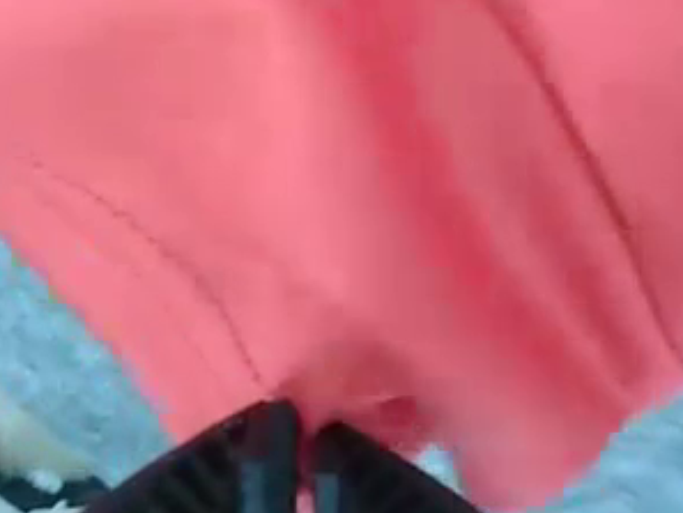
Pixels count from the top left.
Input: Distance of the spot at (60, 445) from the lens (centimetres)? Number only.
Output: 23.6
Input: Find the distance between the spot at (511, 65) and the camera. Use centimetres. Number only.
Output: 12.8
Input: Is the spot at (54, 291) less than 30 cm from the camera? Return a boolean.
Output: True
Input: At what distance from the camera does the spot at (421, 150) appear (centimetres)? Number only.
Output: 13.4
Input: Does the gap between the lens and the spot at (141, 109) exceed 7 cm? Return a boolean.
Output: True
